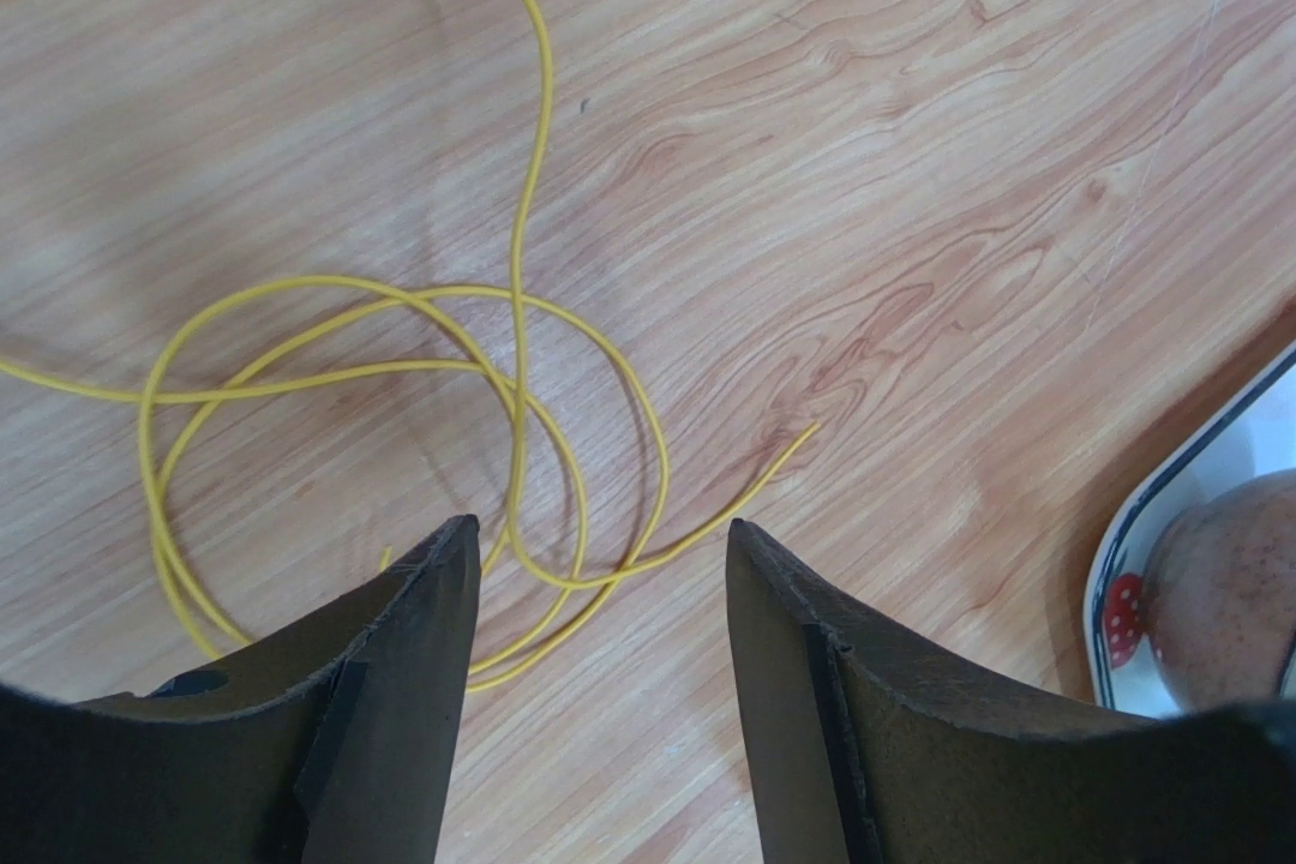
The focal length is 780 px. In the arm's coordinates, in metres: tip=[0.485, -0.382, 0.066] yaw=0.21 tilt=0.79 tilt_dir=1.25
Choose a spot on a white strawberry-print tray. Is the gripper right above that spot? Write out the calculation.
White strawberry-print tray: pixel (1291, 421)
Where the gripper would land: (518, 481)
Error right in the image ≈ 0.381 m
Error up in the image ≈ -0.015 m, ignoring height (the point only appears above the landing spot because of the viewpoint)
Image right, in the arm's axes = (cos(yaw), sin(yaw)) = (cos(0.21), sin(0.21)) = (0.978, 0.208)
Image up, in the arm's axes = (-sin(yaw), cos(yaw)) = (-0.208, 0.978)
Move = error right * image right + error up * image up = 0.381 * (0.978, 0.208) + (-0.015) * (-0.208, 0.978) = (0.376, 0.065) m
Target = tip + move = (0.485, -0.382) + (0.376, 0.065) = (0.861, -0.317) m
Length of the move = sqrt(0.376^2 + 0.065^2) = 0.382 m
Lined up (within 0.02 m)? 0.382 >= 0.02, so no
